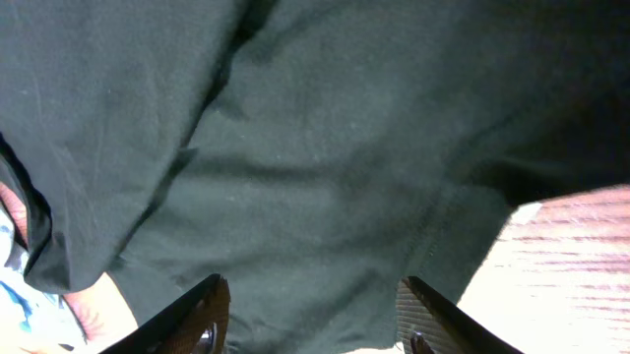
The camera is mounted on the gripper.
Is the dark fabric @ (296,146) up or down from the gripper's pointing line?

up

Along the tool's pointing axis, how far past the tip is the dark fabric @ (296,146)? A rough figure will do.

7 centimeters

